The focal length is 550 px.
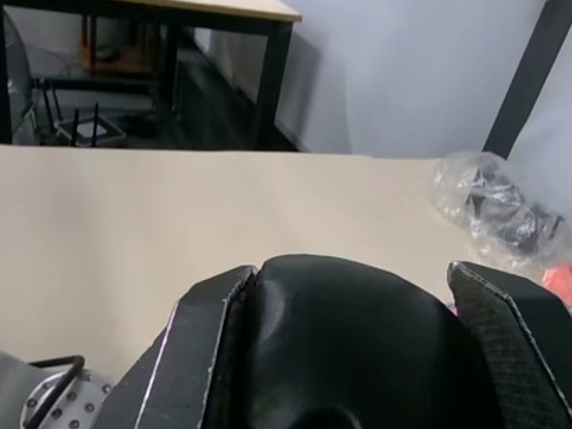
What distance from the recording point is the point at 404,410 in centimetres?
6.7

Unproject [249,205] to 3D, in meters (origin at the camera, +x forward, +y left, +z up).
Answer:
(0.719, 0.046, 0.011)

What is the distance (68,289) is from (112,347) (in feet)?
0.289

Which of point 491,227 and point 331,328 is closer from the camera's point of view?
point 331,328

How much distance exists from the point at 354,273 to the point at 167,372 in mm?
35

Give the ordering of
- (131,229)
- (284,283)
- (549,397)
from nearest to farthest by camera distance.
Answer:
(549,397)
(284,283)
(131,229)

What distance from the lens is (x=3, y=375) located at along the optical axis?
0.303 metres

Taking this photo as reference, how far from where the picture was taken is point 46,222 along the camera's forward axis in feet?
1.983

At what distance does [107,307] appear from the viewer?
51.0 centimetres

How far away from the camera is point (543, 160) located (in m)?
0.989

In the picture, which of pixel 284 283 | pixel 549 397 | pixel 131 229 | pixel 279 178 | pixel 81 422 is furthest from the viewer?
pixel 279 178

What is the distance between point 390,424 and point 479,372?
0.062 ft

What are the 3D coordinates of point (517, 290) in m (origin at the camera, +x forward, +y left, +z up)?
(0.075, -0.032, -0.011)

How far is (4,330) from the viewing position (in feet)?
1.517

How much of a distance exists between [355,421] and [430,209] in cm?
77.5

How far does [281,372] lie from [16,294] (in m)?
0.499

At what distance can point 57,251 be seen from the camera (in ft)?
1.855

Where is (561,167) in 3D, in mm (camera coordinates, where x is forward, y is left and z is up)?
(954, -485, 82)

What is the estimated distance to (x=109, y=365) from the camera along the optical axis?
451 millimetres

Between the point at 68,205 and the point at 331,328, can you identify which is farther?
the point at 68,205

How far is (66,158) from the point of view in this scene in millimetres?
735

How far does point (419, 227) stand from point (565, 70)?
0.455 meters

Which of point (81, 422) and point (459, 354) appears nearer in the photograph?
point (459, 354)
